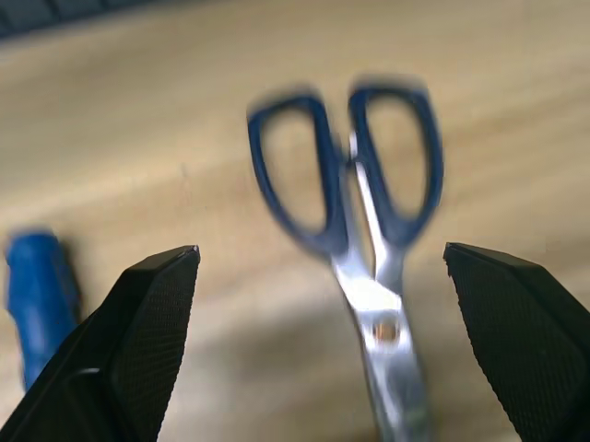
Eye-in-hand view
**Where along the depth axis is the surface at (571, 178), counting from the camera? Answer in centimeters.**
I'd estimate 16.0 centimeters.

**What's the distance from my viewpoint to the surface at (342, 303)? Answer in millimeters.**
Around 147 millimeters.

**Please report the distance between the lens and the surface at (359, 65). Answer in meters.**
Maybe 0.179 meters.

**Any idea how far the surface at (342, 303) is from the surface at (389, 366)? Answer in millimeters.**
Close to 29 millimeters.

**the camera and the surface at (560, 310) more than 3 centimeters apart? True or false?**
true

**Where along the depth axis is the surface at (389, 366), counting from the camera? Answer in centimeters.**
I'd estimate 13.5 centimeters.

